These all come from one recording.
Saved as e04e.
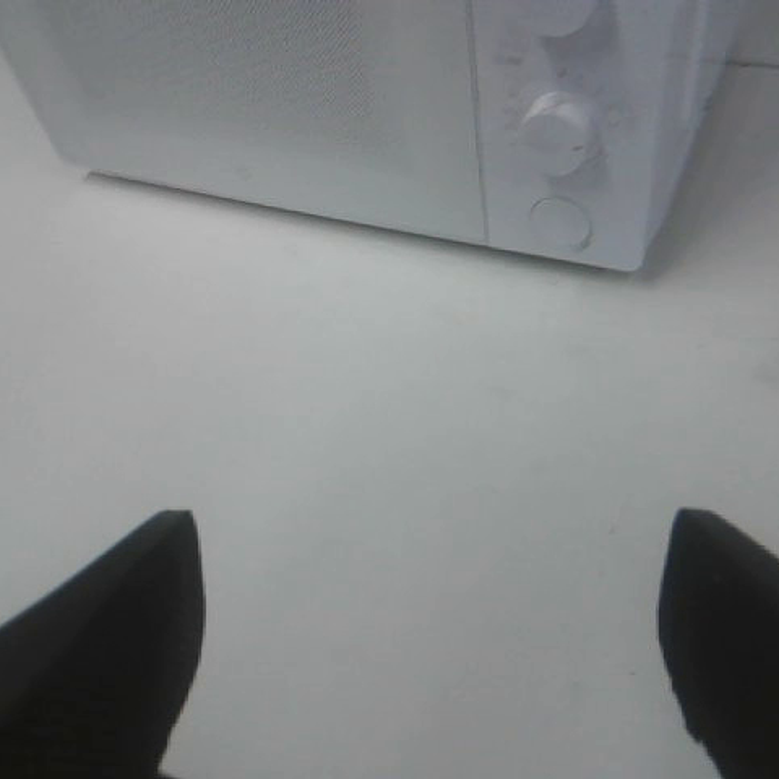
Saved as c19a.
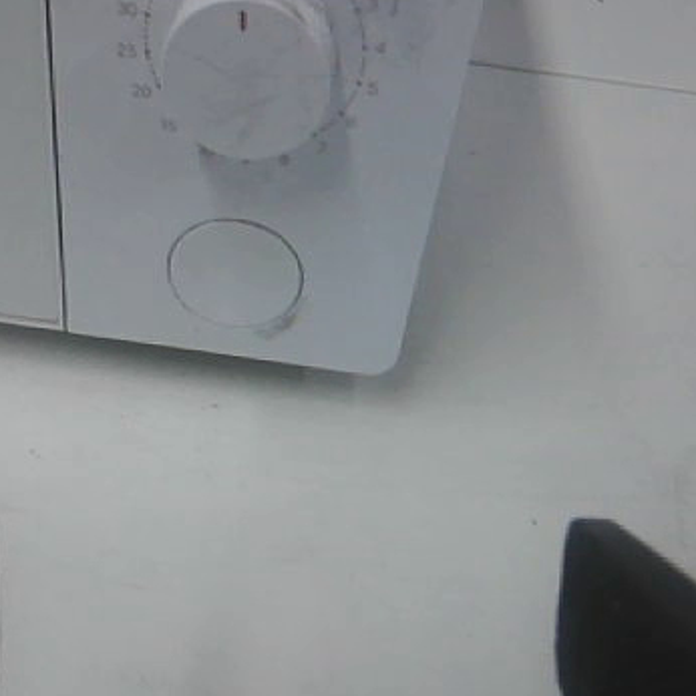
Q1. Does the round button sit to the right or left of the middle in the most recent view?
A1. left

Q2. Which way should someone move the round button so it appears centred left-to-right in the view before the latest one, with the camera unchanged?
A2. left

